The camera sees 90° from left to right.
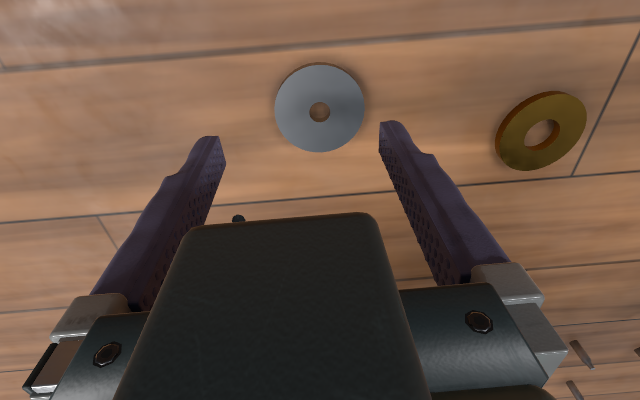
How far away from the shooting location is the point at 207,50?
219mm

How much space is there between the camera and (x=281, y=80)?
0.234 m

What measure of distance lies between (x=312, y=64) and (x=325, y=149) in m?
0.066

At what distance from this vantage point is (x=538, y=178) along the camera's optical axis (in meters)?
0.298

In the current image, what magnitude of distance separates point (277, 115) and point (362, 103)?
0.211 feet

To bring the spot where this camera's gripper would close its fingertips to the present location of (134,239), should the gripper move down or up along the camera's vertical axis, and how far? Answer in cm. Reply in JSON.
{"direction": "down", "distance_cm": 4.2}

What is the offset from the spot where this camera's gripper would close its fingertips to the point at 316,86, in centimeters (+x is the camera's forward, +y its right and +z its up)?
(6.4, 0.7, 5.2)

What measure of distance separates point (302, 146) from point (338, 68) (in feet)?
0.214

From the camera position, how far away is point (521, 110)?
0.249 m

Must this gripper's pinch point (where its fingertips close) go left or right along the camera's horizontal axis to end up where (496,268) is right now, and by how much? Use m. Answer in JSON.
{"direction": "right", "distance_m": 0.053}

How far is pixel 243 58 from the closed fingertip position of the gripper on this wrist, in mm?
100

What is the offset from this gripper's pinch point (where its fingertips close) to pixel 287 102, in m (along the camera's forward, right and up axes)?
(0.070, -0.014, 0.042)

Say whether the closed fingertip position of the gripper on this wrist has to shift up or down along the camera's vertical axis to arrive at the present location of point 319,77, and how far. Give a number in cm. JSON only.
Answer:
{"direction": "up", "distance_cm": 5.7}

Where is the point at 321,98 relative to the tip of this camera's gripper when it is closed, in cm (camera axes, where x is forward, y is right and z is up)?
(6.9, 1.1, 4.5)

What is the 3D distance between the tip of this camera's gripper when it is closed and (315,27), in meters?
0.099

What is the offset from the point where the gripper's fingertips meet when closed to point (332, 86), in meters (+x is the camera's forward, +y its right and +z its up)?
(0.064, 0.019, 0.052)

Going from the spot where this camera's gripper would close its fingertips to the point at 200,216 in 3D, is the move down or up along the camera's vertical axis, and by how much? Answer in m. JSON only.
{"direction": "down", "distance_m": 0.036}

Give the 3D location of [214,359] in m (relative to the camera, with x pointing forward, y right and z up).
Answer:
(0.033, -0.011, -0.016)

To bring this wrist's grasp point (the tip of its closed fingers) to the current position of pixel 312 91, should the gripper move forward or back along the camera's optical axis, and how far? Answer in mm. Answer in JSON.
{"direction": "forward", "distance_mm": 66}

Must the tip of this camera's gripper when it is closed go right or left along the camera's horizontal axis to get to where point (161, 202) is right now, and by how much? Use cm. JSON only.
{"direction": "left", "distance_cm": 4.6}
